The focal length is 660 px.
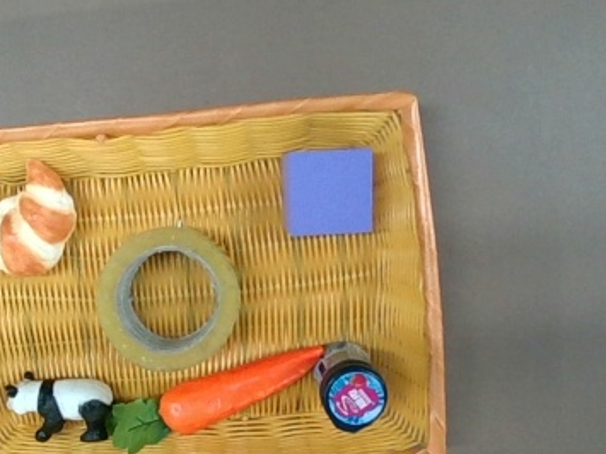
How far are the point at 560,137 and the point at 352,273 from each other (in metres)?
0.200

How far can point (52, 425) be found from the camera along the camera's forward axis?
51.4 cm

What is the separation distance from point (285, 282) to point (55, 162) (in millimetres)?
208

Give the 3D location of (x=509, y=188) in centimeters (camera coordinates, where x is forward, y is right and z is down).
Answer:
(56.9, 16.7, -2.9)

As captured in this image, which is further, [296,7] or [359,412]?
[296,7]

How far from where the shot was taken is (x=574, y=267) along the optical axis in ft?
1.893

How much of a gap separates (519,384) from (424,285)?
15.5cm

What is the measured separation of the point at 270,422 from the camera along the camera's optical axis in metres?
0.543

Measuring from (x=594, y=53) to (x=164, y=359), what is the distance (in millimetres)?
417

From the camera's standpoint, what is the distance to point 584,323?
580 mm

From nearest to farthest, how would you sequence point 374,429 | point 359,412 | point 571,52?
point 359,412
point 374,429
point 571,52

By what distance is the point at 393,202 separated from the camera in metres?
0.522

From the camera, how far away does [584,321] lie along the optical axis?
1.902 ft

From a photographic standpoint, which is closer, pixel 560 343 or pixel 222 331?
pixel 222 331

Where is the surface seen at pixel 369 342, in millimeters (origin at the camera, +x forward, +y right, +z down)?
(553, 55, 97)

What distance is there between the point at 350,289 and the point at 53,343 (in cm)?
25.6

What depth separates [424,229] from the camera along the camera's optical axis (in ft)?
1.619

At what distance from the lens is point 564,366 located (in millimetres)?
580

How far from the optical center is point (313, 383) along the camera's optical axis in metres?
0.547

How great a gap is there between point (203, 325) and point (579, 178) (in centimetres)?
32.8

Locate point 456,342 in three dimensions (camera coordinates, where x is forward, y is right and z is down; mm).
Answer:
(572, 129, 99)

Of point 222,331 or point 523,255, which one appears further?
point 523,255

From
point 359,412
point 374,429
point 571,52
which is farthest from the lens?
point 571,52
